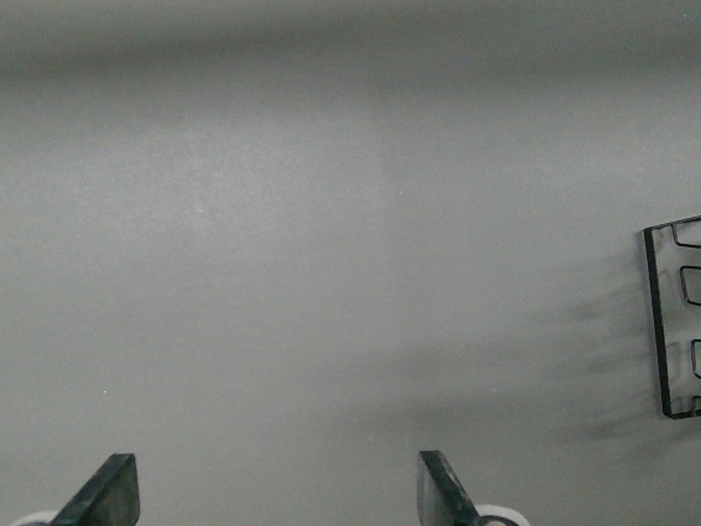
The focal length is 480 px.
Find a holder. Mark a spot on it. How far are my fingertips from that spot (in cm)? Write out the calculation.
Where the fingertips would meet: at (279, 483), depth ~ 16.4 cm
Holder: at (673, 317), depth ~ 55.1 cm
Forward = object depth - fingertip depth = 55.1 - 16.4 = 38.7 cm
Right of the fingertips ~ 43.3 cm
Down from the fingertips ~ -4.5 cm
Distance = sqrt(forward**2 + right**2 + down**2) = sqrt(38.7**2 + 43.3**2 + (-4.5)**2) = 58.2 cm
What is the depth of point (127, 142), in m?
0.550
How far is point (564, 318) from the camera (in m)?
0.555
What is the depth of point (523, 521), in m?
0.578
